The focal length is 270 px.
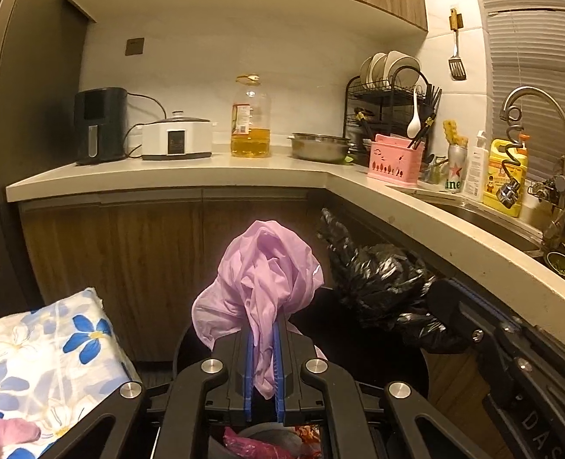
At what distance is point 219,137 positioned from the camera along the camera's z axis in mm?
1139

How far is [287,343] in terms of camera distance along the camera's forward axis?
0.291 feet

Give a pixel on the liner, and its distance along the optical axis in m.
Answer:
[380, 278], 0.126 m

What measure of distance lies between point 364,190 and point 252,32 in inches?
39.96

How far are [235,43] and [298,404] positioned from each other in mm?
1338

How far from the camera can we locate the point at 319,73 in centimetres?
115.9

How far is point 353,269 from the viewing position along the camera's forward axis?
136 mm

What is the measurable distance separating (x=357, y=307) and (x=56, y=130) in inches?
47.37

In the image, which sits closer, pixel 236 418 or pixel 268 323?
pixel 236 418

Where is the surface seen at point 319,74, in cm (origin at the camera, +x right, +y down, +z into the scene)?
(19.4, -77.2, 116.2)

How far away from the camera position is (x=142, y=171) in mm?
602

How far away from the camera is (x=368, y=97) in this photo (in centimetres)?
114.9

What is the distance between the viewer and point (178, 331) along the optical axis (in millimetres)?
803

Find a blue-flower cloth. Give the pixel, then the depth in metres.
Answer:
[50, 348], 0.228 metres

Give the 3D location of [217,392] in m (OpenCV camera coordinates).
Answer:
(-0.019, 0.049, 0.068)

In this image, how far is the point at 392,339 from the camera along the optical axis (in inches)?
9.90

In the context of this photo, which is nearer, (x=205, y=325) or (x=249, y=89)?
(x=205, y=325)

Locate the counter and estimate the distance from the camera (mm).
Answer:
(180,174), 633 mm

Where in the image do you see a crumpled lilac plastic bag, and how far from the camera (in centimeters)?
(258, 266), 11.2 centimeters

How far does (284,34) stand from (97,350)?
1381 millimetres

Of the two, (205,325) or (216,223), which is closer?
(205,325)

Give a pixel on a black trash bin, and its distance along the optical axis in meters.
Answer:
(410, 356), 0.220 meters
